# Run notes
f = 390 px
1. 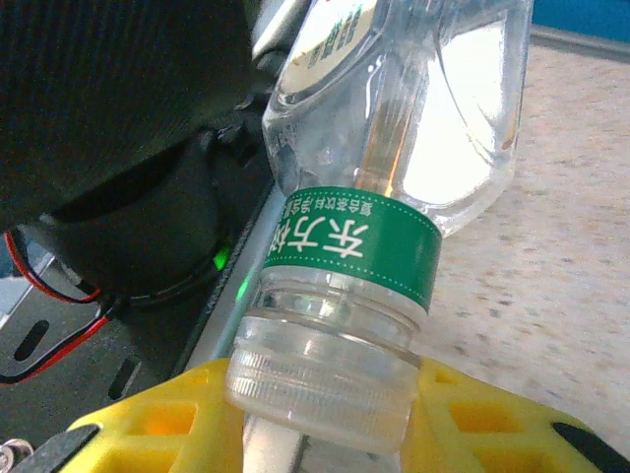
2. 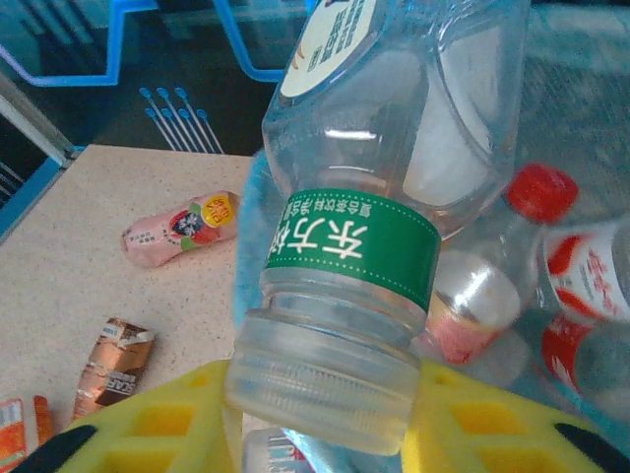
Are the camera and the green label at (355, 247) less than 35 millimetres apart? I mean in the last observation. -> no
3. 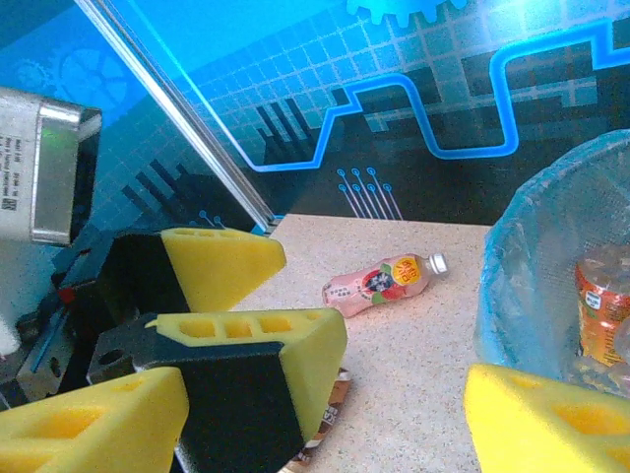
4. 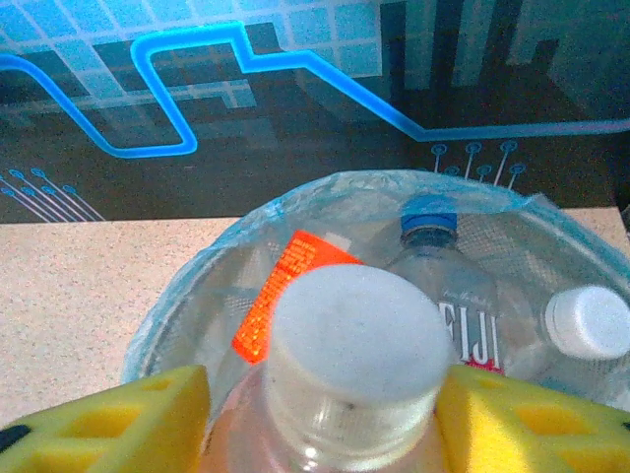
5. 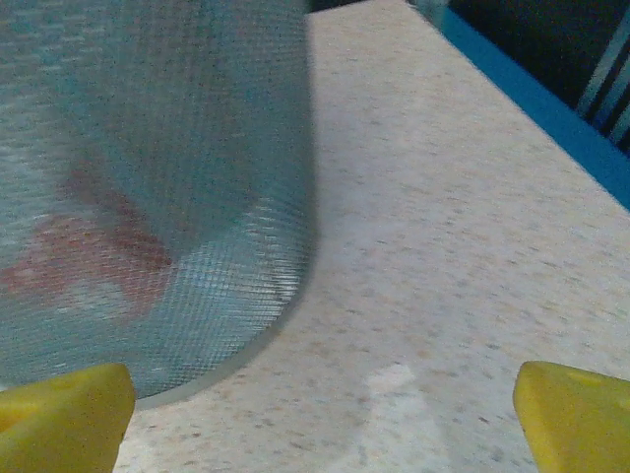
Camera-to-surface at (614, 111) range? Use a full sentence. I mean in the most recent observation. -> The surface at (614, 111) is at a depth of 276 millimetres.
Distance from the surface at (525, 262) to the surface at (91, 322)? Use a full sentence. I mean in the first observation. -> distance from the surface at (91, 322) to the surface at (525, 262) is roughly 186 millimetres
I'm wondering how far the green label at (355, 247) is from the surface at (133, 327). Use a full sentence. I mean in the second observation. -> The distance of the surface at (133, 327) from the green label at (355, 247) is about 444 millimetres.
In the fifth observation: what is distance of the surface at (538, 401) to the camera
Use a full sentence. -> The surface at (538, 401) is at a depth of 84 millimetres.
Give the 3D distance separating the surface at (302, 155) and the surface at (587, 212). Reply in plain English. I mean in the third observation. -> Straight-line distance, the surface at (302, 155) to the surface at (587, 212): 575 millimetres.
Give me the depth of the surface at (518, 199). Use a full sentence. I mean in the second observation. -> The camera's distance to the surface at (518, 199) comes out to 197 millimetres.
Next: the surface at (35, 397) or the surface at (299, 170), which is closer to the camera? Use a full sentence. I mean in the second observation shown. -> Of the two, the surface at (35, 397) and the surface at (299, 170), the one nearest the camera is the surface at (299, 170).
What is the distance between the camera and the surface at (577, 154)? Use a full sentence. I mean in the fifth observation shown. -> The camera sees the surface at (577, 154) at a depth of 278 millimetres.
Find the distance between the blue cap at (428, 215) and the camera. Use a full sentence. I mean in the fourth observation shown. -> Looking through the camera, the blue cap at (428, 215) is about 234 millimetres away.
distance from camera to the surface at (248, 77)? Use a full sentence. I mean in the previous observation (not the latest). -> The surface at (248, 77) is at a depth of 370 millimetres.
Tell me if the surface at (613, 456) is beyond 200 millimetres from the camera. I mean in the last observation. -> no
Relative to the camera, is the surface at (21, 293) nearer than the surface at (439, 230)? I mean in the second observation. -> no
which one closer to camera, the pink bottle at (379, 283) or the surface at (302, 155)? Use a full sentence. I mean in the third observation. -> Of the pink bottle at (379, 283) and the surface at (302, 155), the shallower in depth is the pink bottle at (379, 283).
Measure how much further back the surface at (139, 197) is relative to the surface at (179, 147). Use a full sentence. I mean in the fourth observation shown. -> Taking the surface at (179, 147) as the reference, the surface at (139, 197) is farther away by 102 millimetres.
